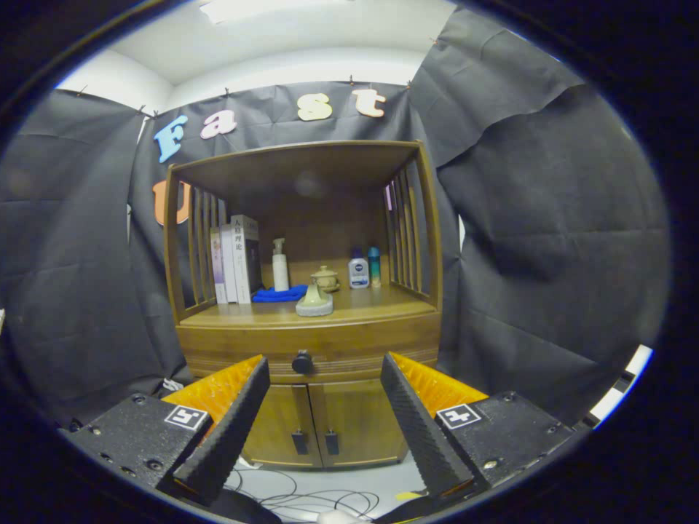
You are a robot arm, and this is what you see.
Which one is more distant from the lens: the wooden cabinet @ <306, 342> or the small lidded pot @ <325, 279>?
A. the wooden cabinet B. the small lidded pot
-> B
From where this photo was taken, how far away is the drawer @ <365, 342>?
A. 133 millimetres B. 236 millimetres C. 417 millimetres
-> C
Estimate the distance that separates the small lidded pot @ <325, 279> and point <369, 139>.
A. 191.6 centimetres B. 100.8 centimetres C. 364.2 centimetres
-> B
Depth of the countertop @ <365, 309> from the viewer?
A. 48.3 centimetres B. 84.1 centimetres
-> A
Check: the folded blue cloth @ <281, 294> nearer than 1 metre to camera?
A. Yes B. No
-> A
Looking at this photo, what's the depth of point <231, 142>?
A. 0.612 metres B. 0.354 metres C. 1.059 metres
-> C
